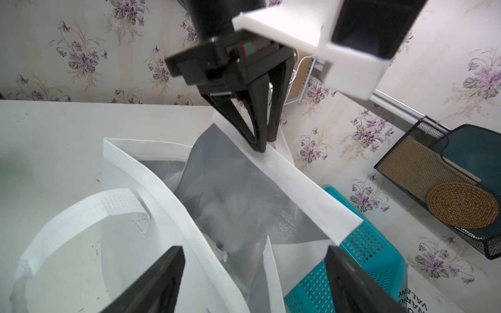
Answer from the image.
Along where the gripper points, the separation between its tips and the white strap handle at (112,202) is 3.8 cm.
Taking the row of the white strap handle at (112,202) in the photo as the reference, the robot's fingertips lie below it.
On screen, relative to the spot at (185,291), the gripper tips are higher.
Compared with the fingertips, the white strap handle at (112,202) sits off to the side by 10.5 cm left.
